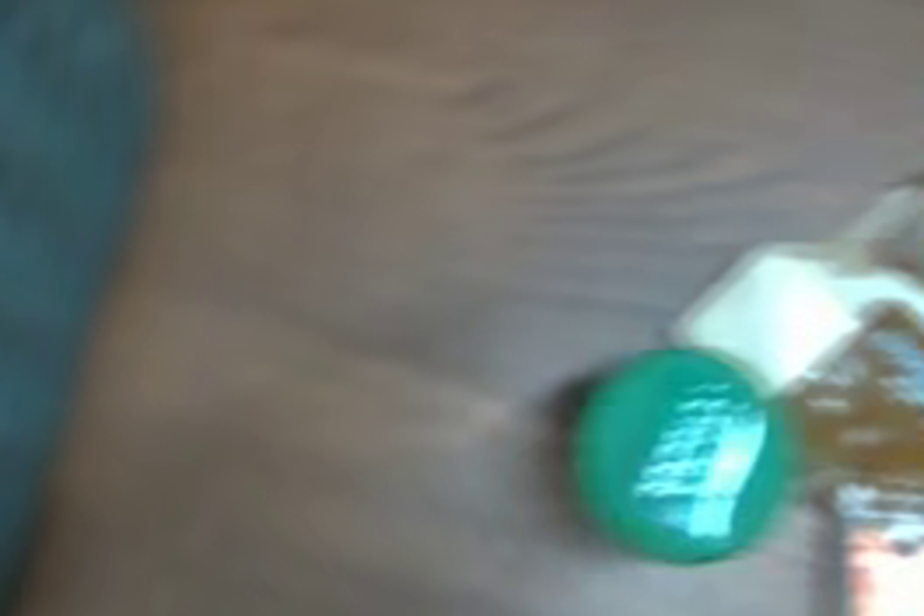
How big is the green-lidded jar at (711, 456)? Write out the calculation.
Actual size: about 6.6 cm
Edge pixels: (575, 456), (796, 456)
Size in pixels = 796 - 575 = 221 px
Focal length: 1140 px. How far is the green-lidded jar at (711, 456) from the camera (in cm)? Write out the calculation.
Distance = focal length * actual size / size in pixels = 1140 * 6.6 / 221 = 34.0 cm
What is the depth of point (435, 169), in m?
0.455
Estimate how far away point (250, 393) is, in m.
0.431
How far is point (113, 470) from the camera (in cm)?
42.2
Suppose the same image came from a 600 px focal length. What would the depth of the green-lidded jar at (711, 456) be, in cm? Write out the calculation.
Distance = focal length * actual size / size in pixels = 600 * 6.6 / 221 = 17.9 cm
